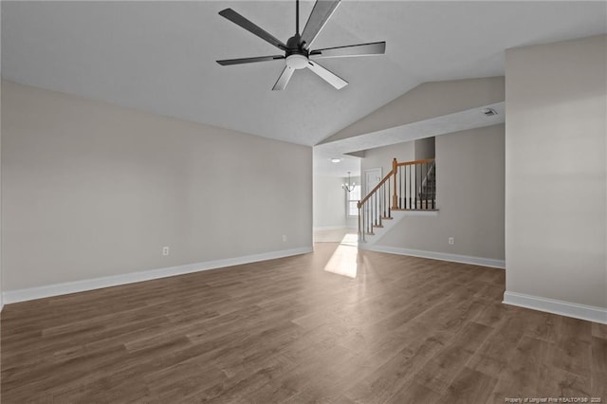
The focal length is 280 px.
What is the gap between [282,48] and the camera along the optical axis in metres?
2.27

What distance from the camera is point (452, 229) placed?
5.71 metres

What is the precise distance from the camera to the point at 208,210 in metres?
4.94

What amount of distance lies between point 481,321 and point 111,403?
3.02m

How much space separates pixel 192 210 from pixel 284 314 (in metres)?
2.70

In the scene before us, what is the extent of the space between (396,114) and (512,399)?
4328 millimetres

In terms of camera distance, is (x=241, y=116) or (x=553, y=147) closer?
(x=553, y=147)

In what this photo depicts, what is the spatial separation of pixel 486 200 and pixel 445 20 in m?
3.68

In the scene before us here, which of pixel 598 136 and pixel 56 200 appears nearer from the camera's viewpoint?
pixel 598 136

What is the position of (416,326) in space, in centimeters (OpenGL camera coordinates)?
(104, -115, -257)

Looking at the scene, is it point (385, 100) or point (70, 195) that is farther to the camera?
point (385, 100)

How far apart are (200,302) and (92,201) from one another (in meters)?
2.08

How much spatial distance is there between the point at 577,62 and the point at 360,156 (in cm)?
537

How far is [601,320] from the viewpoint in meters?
2.68

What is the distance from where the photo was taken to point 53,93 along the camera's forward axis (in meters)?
3.54

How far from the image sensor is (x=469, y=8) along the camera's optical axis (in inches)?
102

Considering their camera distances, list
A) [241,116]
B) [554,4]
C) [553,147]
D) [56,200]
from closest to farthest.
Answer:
[554,4] → [553,147] → [56,200] → [241,116]

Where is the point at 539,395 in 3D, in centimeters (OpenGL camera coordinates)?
(139, -115, -165)

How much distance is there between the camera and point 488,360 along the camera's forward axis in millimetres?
2010

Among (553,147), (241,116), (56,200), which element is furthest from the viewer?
(241,116)

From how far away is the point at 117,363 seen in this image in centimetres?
201

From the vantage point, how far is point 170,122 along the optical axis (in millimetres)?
4512

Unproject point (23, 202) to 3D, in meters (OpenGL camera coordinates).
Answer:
(-3.33, -0.01, -3.33)
